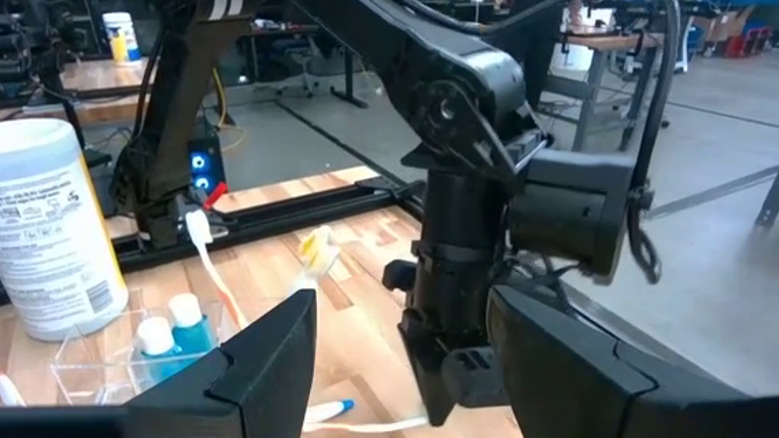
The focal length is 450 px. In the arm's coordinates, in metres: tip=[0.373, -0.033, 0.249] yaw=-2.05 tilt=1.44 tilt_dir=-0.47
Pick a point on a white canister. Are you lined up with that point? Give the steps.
White canister: pixel (11, 162)
Spot straight below the gripper: below the picture
Gap right in the picture ≈ -0.325 m
Gap up in the picture ≈ 0.282 m
Picture right, in the arm's axes = (cos(yaw), sin(yaw)) = (cos(-2.05), sin(-2.05)) = (-0.461, -0.887)
Picture up, in the arm's axes = (-sin(yaw), cos(yaw)) = (0.887, -0.461)
Move = gap right * picture right + gap up * picture up = -0.325 * (-0.461, -0.887) + 0.282 * (0.887, -0.461) = (0.400, 0.158) m
Goal = tip + move = (0.373, -0.033) + (0.400, 0.158) = (0.773, 0.125) m
Length of the move = sqrt(0.400^2 + 0.158^2) = 0.430 m
Lined up (within 0.02 m)? 0.430 >= 0.02, so no
